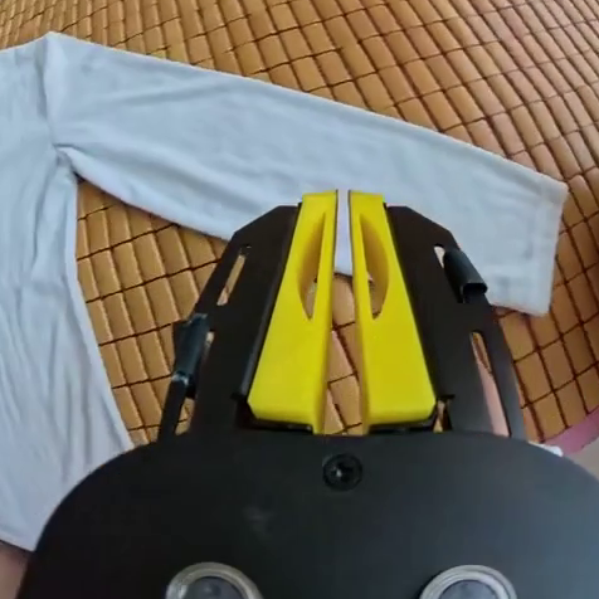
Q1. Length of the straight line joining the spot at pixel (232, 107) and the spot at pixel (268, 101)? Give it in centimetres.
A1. approx. 3.7 cm

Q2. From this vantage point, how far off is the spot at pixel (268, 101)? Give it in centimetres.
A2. approx. 29.6 cm

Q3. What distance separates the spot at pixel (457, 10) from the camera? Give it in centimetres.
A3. approx. 27.1 cm

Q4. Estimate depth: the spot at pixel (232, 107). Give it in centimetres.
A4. approx. 30.1 cm

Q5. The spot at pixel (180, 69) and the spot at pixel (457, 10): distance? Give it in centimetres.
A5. approx. 31.9 cm

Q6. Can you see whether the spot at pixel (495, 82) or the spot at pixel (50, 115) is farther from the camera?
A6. the spot at pixel (50, 115)

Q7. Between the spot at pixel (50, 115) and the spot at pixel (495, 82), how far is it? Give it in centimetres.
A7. approx. 50.8 cm

